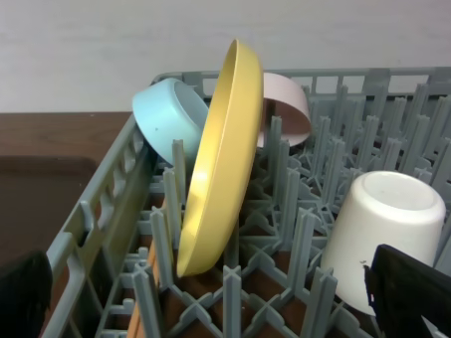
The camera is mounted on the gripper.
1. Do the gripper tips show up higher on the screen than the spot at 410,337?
yes
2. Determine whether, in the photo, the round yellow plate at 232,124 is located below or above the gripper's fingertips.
above
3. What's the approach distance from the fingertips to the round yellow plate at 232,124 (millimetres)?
94 mm
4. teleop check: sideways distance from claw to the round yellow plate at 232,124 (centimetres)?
right: 1.5 cm
